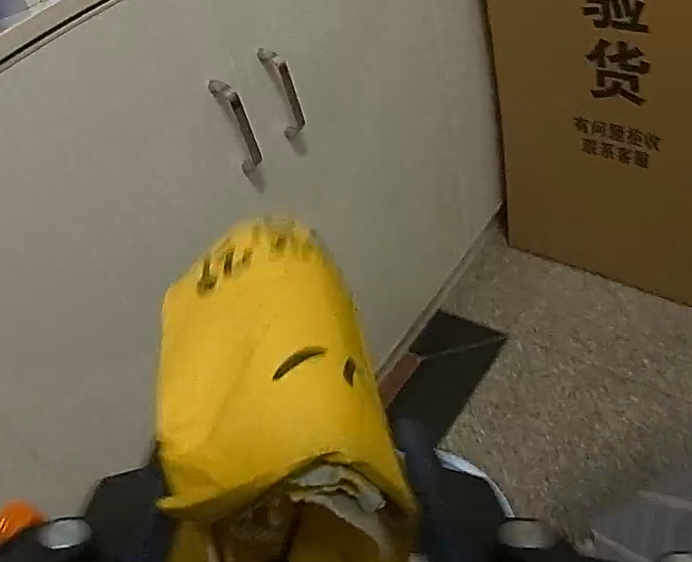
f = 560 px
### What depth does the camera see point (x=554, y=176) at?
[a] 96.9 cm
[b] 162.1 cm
a

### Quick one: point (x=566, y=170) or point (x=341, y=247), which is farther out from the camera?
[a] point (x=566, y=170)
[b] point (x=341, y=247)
a

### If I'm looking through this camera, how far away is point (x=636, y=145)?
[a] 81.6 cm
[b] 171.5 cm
a

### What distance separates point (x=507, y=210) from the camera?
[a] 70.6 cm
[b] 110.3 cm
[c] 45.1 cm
b

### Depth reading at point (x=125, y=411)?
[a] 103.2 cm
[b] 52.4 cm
b

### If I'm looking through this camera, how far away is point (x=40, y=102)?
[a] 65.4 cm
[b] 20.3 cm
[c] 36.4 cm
c

